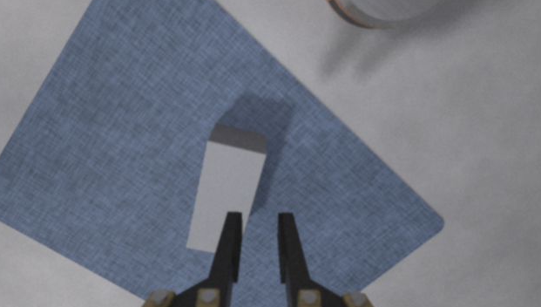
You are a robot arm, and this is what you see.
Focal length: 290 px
- nearer item, the block at <226, 183> vs the spot at <304, 192>: The block at <226, 183>
- depth at the spot at <372, 88>: 0.229 m
- distance from the spot at <372, 88> to the block at <226, 183>: 0.135 m
